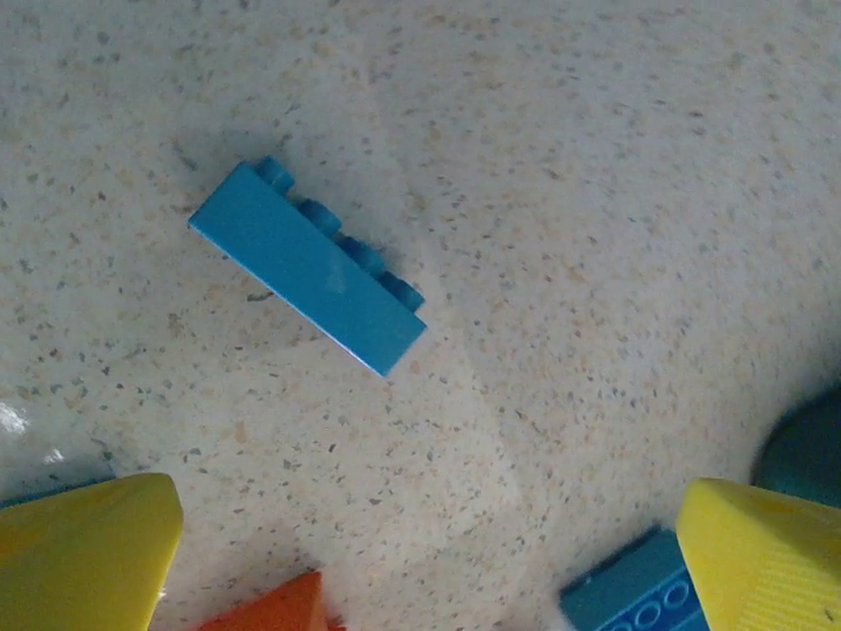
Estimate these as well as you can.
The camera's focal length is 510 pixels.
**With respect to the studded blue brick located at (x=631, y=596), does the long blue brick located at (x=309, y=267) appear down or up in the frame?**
up

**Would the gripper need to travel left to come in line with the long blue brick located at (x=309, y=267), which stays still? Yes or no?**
yes

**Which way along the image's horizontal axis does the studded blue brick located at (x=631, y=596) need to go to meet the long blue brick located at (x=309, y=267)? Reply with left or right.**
left

